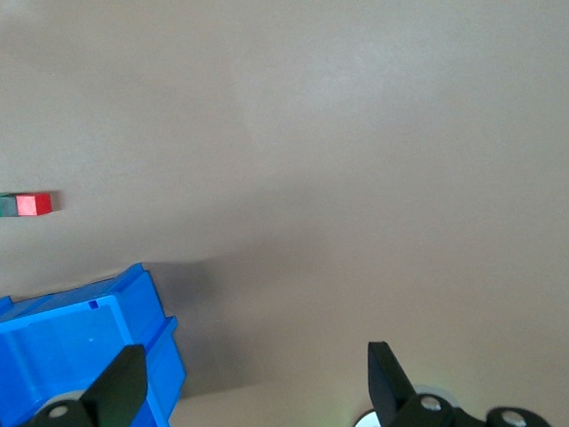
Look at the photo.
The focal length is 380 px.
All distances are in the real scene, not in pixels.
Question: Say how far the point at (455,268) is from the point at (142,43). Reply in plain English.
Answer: roughly 25.5 inches

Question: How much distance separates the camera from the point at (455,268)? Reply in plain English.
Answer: 25.7 inches.

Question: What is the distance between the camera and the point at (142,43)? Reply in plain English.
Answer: Depth: 23.7 inches.

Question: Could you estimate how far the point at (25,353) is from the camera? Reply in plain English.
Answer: It's 28.7 inches away.

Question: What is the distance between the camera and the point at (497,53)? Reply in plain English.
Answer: It's about 22.4 inches away.

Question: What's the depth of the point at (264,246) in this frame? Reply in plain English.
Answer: It's 26.3 inches away.

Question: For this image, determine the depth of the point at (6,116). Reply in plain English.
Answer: The camera is 25.5 inches from the point at (6,116).

